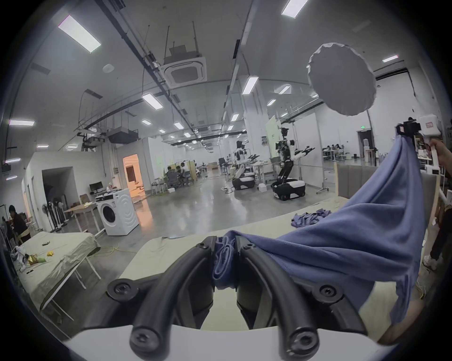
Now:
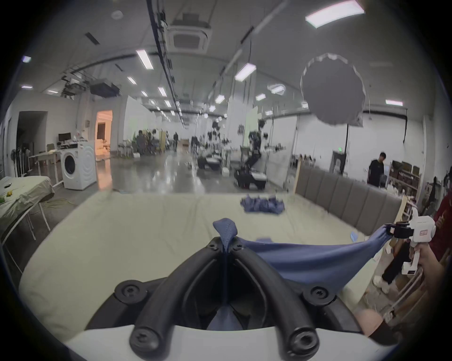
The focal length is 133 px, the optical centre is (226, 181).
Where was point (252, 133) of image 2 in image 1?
[278, 143]
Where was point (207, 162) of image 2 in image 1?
[242, 183]
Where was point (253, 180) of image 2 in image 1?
[292, 189]
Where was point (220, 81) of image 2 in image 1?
[229, 101]
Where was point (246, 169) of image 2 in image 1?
[283, 180]
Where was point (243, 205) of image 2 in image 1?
[295, 226]
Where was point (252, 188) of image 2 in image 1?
[293, 198]
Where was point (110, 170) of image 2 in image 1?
[149, 208]
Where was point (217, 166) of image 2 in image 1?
[253, 182]
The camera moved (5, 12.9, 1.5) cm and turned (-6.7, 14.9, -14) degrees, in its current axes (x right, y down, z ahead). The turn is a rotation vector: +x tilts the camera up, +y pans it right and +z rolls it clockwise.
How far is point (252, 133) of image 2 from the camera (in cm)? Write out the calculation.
In image 1: (278, 143)
Lens distortion: too large to triangulate
Estimated depth ≈ 280.5 cm
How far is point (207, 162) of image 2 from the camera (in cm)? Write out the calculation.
In image 1: (242, 183)
Lens distortion: small
Corrected for the turn = (242, 183) rotated by (6.7, -14.9, 14) degrees = (208, 167)
Shift in y = 167 - 162 = 5 px, too small to triangulate
Estimated depth ≈ 419.4 cm
